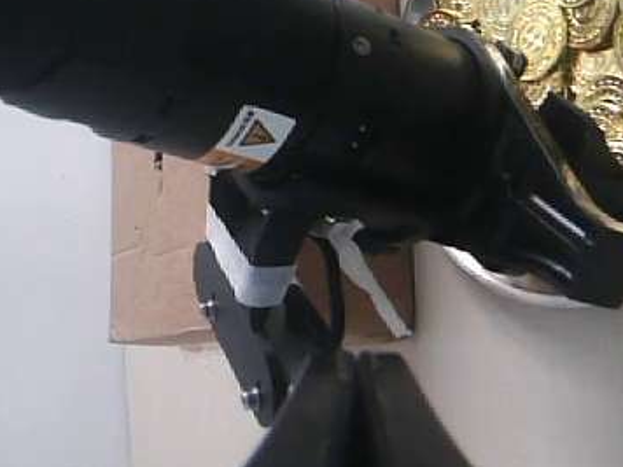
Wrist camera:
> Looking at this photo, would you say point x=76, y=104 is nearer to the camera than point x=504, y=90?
yes
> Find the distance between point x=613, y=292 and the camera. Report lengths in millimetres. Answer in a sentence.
Relative to the camera, point x=613, y=292 sits at a depth of 222 mm.
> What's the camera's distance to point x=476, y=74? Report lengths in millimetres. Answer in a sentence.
In this image, the depth of point x=476, y=74 is roughly 239 mm.
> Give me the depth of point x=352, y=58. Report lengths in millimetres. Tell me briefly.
The depth of point x=352, y=58 is 216 mm.
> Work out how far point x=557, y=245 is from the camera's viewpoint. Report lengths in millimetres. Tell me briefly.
The distance between the lens and point x=557, y=245 is 221 mm.
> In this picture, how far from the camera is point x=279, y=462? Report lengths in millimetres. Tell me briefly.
The photo places point x=279, y=462 at a depth of 87 mm.
